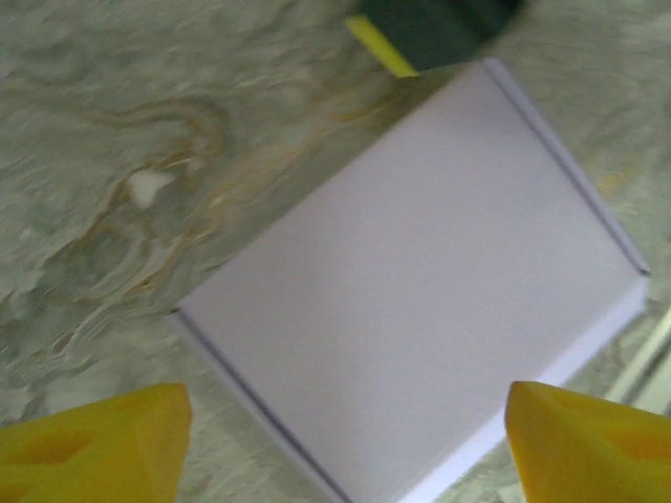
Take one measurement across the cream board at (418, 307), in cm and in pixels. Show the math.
Physical span: about 19.9 cm
Edges: (270, 431), (581, 172)
Span in the image = sqrt((581 - 270)^2 + (431 - 172)^2) = 405 px
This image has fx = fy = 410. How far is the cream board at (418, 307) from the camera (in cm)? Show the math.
Depth = focal length * physical span / span in the image = 410 * 19.9 / 405 = 20.1 cm
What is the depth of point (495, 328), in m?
0.20
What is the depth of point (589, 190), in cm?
20.8
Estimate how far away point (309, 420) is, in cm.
19.3
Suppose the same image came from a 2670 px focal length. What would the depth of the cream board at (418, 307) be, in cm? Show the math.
Depth = focal length * physical span / span in the image = 2670 * 19.9 / 405 = 131.2 cm
